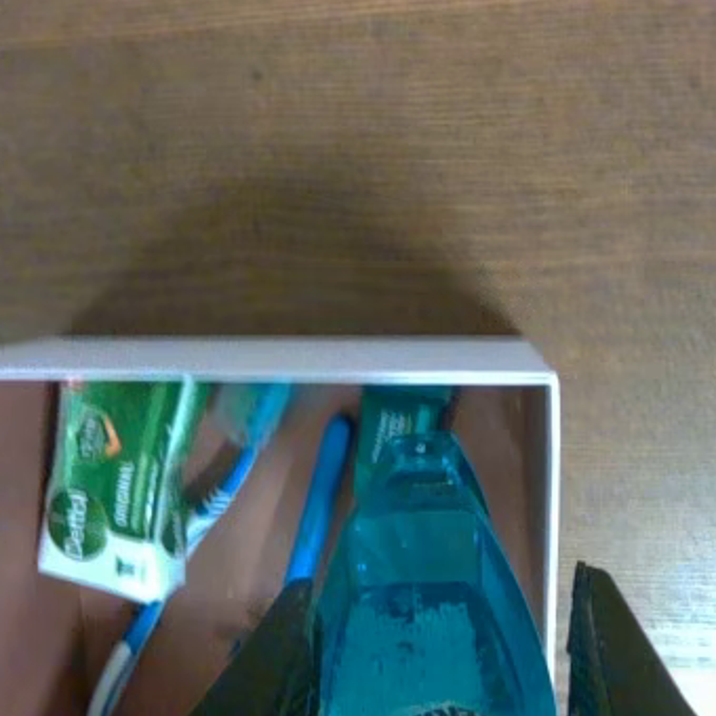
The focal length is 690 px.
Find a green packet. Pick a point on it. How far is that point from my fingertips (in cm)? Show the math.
Where the fingertips would meet: pixel (401, 619), depth ≈ 9.5 cm
Green packet: pixel (110, 542), depth ≈ 24.9 cm
Forward = object depth − fingertip depth = 24.9 − 9.5 = 15.4 cm
Right of the fingertips ≈ -10.7 cm
Down from the fingertips ≈ 2.9 cm
Distance = √(forward² + right² + down²) = √(15.4² + (-10.7)² + 2.9²) = 19.0 cm
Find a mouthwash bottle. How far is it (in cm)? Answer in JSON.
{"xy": [434, 674], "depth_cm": 7.3}
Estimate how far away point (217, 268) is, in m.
0.270
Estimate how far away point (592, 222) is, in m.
0.256
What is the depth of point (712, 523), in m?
0.268
